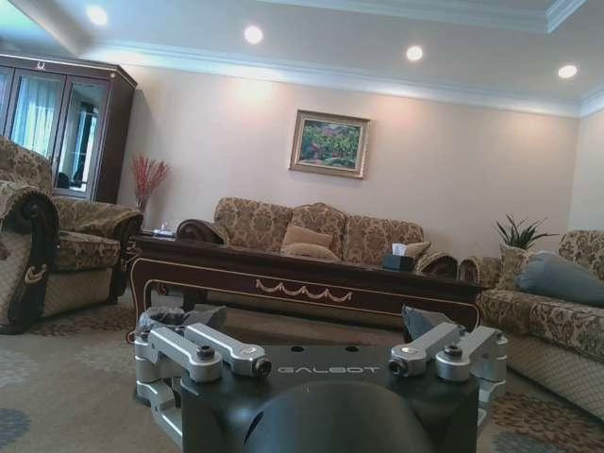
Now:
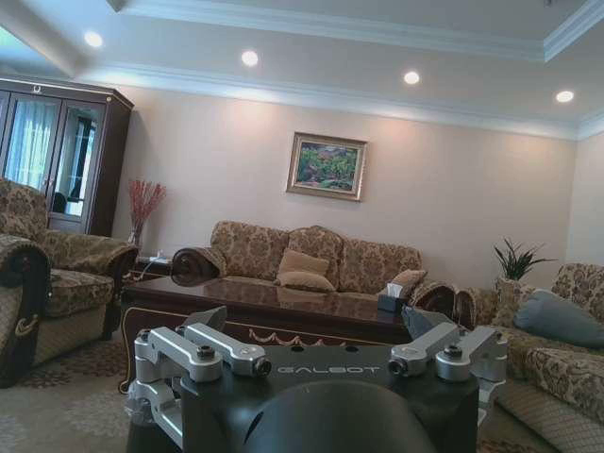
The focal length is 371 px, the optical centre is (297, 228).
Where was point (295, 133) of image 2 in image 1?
[298, 111]
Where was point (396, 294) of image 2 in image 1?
[401, 253]
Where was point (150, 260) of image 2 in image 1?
[154, 232]
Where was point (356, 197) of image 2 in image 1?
[359, 175]
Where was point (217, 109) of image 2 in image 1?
[220, 87]
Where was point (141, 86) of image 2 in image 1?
[144, 65]
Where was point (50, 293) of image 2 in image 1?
[58, 246]
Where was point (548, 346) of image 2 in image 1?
[552, 301]
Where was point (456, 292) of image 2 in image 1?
[459, 262]
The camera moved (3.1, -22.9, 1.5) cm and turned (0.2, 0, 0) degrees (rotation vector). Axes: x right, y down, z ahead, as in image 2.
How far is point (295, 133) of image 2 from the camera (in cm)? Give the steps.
In image 1: (298, 111)
Lens distortion: small
With the camera's turn undone = (298, 111) rotated by (-0.2, 0, 0) degrees = (298, 112)
Disparity in y = 112 - 133 = -21 px
Pixels from centre = 112 - 228 = -116 px
Depth = (focal length * move down - pixels from centre * move ahead) / disparity = (371 * (-22.9) - (-116) * 1.5) / (-21) = (-8495.9 - (-174)) / (-21) = -8321.9 / (-21) = 396.3 cm
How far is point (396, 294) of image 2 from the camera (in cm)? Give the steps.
In image 1: (401, 253)
Lens distortion: small
With the camera's turn undone = (401, 253) rotated by (-0.2, 0, 0) degrees = (401, 254)
Disparity in y = 254 - 294 = -40 px
Pixels from centre = 254 - 228 = 26 px
Depth = (focal length * move down - pixels from centre * move ahead) / disparity = (371 * (-22.9) - 26 * 1.5) / (-40) = (-8495.9 - 39) / (-40) = -8534.9 / (-40) = 213.4 cm
